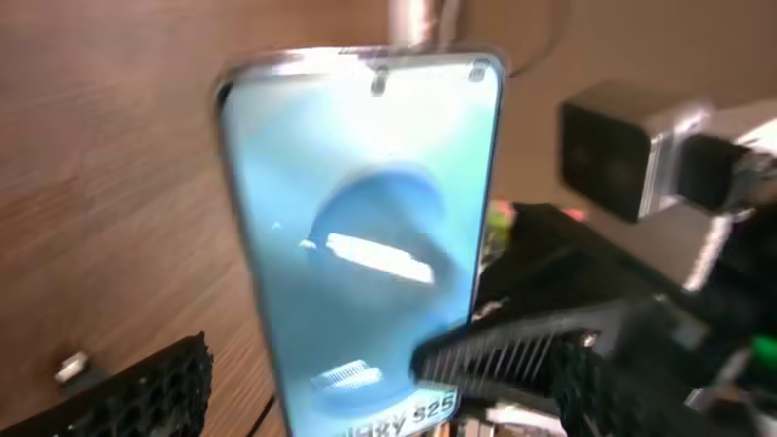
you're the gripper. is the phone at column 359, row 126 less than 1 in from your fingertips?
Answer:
no
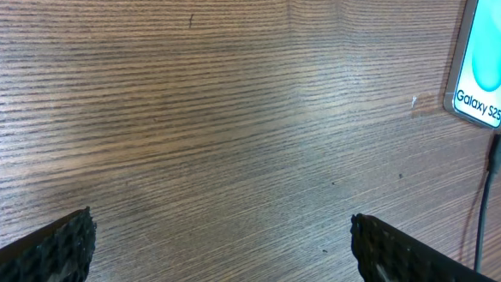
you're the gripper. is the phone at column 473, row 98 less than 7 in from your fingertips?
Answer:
no
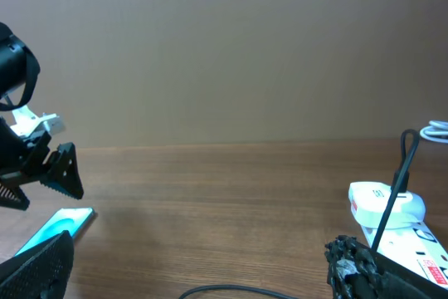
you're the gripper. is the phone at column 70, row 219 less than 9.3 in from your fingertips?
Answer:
no
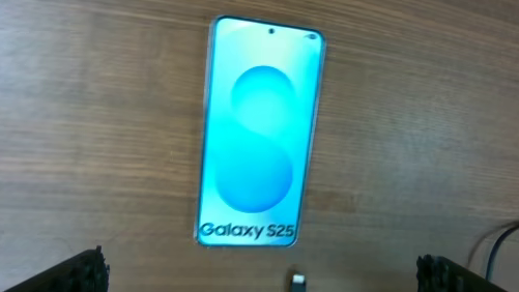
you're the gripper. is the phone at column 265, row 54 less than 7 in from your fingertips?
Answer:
yes
